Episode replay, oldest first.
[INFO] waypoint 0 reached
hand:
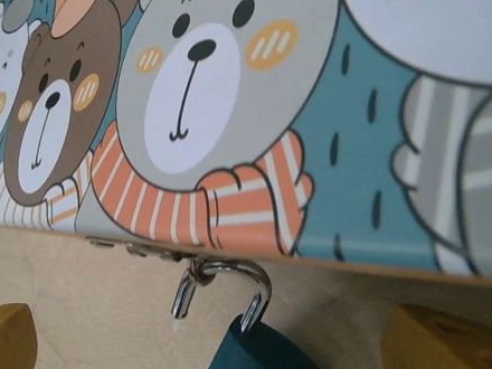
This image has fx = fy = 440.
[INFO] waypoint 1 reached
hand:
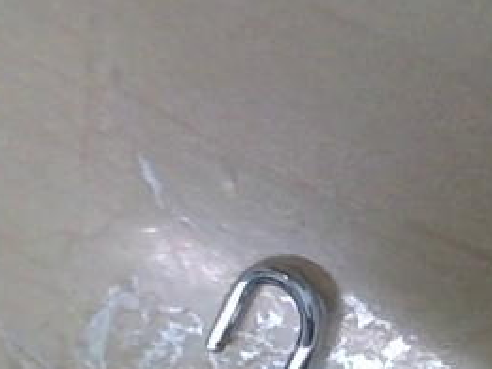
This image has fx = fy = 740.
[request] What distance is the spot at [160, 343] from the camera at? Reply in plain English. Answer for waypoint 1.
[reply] Estimated at 155 mm.
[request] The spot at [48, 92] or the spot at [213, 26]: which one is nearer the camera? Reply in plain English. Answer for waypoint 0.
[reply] The spot at [213, 26], it seems.
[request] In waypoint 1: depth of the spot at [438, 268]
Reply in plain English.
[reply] Roughly 126 mm.
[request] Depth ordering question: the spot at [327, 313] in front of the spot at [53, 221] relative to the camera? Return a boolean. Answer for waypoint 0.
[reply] False
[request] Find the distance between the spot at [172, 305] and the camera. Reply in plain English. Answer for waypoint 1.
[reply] It's roughly 153 mm from the lens.
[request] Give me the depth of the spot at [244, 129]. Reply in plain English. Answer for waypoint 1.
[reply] The depth is 140 mm.
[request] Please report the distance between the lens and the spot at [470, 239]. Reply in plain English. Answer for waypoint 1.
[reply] The spot at [470, 239] sits about 123 mm away.
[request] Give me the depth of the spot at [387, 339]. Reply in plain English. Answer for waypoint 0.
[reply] Approximately 97 mm.
